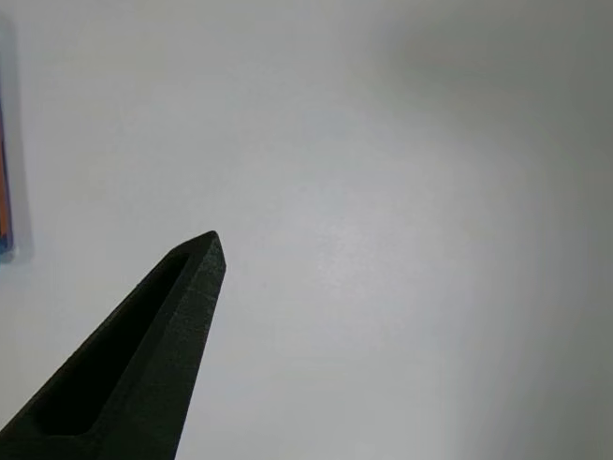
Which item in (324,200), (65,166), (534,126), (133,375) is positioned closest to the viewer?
(133,375)

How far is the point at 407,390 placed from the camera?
305mm

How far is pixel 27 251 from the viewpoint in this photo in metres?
0.328

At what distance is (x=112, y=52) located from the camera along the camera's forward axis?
299 mm

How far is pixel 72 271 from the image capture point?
1.070 feet

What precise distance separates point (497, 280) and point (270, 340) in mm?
117

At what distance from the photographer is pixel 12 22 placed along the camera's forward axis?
12.00 inches

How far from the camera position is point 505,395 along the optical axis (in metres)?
0.295

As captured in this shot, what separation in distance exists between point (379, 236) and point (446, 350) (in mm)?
67

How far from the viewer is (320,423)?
12.50 inches

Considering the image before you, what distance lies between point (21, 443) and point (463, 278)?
0.770 feet

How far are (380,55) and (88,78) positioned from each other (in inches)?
5.27

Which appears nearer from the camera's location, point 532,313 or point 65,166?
point 532,313

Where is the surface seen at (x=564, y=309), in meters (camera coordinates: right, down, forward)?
(0.126, 0.038, 0.280)

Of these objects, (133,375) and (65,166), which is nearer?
(133,375)

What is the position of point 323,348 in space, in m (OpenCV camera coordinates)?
(0.009, 0.060, 0.308)

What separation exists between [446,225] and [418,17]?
9.3 centimetres

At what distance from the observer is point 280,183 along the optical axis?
29.5 centimetres

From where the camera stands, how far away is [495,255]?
282mm

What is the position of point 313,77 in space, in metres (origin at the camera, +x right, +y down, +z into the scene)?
(0.005, -0.068, 0.283)

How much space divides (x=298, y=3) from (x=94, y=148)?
0.117 meters

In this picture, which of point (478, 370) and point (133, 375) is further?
point (478, 370)

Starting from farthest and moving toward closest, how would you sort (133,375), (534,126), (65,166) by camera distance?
(65,166) → (534,126) → (133,375)
